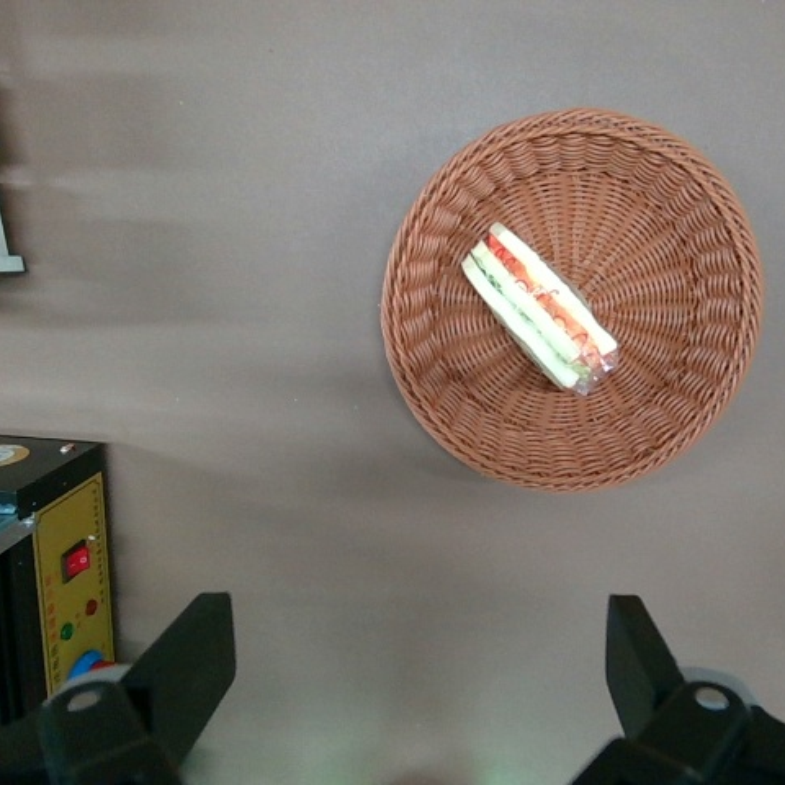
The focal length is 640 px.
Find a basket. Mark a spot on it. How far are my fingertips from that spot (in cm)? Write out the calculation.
Where the fingertips would meet: pixel (425, 604), depth ≈ 16.3 cm
Basket: pixel (610, 197), depth ≈ 50.8 cm
Forward = object depth − fingertip depth = 50.8 − 16.3 = 34.5 cm
Right of the fingertips ≈ 12.3 cm
Down from the fingertips ≈ -21.6 cm
Straight-line distance = √(forward² + right² + down²) = √(34.5² + 12.3² + (-21.6)²) = 42.5 cm
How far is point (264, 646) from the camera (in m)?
0.619
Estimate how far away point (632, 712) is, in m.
0.124
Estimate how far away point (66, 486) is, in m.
0.503
